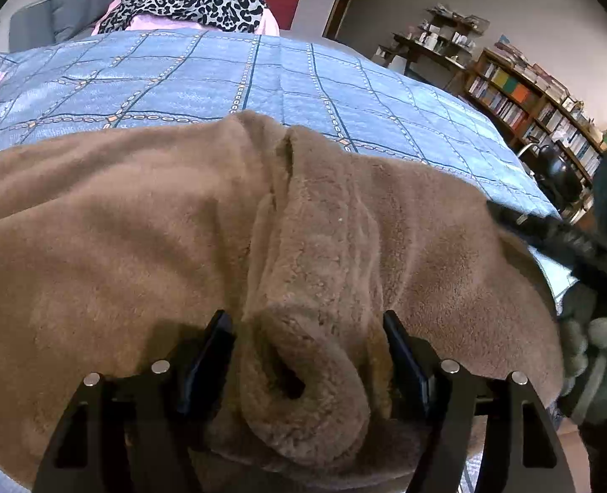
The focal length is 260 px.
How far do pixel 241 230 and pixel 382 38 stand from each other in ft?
14.584

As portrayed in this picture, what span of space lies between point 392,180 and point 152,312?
0.476 ft

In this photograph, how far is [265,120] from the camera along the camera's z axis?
18.2cm

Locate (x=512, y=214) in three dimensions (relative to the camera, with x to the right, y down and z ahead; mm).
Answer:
(171, -27, 158)

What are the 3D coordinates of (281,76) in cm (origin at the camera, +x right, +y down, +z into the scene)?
(-3.8, -29.9, 38.3)

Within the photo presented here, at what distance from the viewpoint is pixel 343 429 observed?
6.1 cm

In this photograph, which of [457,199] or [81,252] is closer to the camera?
[81,252]

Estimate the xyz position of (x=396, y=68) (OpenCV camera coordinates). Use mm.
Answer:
(1321, -2531, 2849)

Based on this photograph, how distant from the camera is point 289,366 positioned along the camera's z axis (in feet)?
0.242

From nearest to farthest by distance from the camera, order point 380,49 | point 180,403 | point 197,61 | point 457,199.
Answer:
point 180,403
point 457,199
point 197,61
point 380,49

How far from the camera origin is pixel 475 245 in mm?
141

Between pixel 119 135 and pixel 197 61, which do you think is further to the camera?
pixel 197 61

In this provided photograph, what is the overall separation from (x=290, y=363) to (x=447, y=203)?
0.145 meters

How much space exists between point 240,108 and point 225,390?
29.1 cm

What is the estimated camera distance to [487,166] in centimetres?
44.9

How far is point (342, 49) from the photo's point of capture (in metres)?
1.919

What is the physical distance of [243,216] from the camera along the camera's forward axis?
0.129 meters

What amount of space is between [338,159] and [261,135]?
7.7cm

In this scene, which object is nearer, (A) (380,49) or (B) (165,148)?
(B) (165,148)

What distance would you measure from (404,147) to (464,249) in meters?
0.256

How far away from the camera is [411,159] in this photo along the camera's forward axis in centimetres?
32.2

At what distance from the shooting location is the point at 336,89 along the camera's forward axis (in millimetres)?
417

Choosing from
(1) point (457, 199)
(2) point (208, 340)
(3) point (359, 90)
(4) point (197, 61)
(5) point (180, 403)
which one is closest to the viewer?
(5) point (180, 403)
